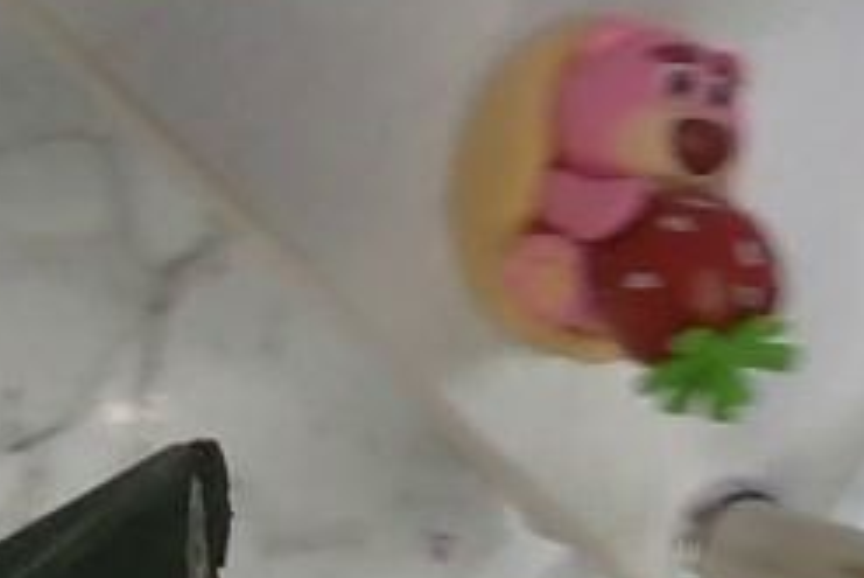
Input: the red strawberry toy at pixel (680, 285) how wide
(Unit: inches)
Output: around 1.1 inches
